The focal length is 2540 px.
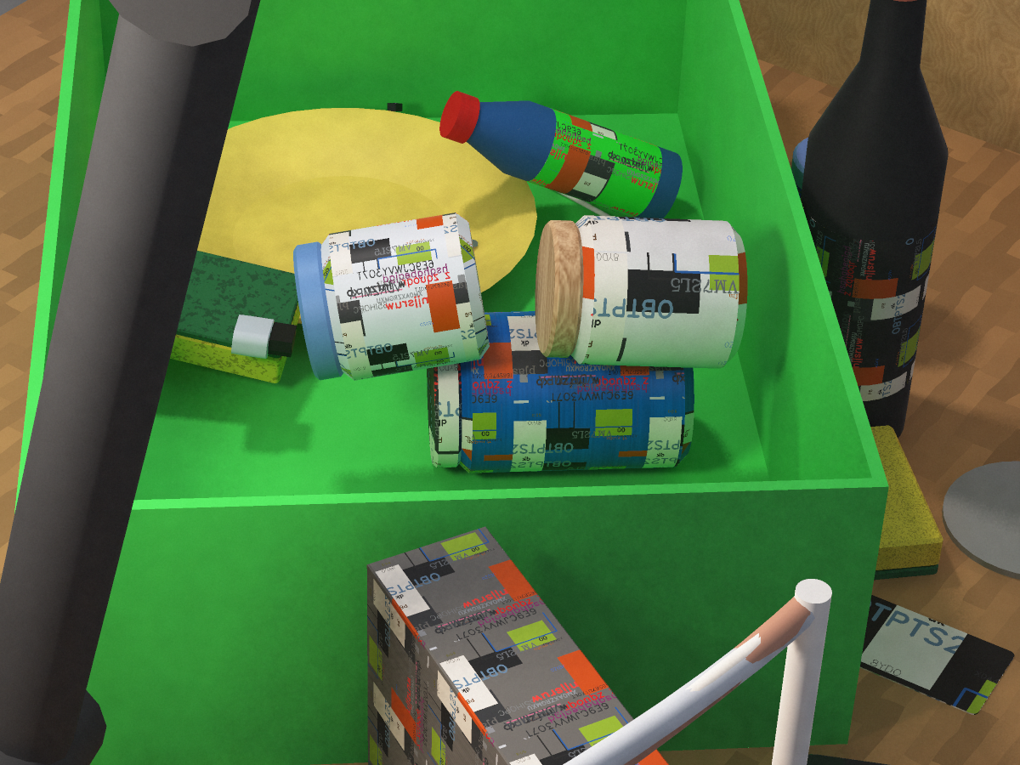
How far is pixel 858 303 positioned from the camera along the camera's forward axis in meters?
1.396

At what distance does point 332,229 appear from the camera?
1.608 meters

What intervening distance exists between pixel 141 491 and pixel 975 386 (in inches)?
19.59

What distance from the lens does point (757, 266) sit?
1.458 m

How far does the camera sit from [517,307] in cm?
156.1

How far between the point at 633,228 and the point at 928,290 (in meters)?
0.327

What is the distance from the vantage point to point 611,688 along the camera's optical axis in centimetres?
124.3

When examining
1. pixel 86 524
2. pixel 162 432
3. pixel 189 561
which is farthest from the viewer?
pixel 162 432

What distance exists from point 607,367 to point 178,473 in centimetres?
25.0

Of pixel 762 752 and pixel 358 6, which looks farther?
pixel 358 6

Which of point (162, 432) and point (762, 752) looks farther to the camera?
point (162, 432)

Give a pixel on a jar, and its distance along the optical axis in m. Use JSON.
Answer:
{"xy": [641, 291], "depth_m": 1.318}

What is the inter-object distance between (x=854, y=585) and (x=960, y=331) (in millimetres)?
387

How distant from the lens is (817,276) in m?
1.308

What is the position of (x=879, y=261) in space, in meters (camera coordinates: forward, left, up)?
(1.378, -0.200, 0.066)

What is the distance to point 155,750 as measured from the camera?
1.244 metres

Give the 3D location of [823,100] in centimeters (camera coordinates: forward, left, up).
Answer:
(176.9, -21.8, 19.6)

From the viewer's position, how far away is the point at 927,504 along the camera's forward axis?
1.430 meters
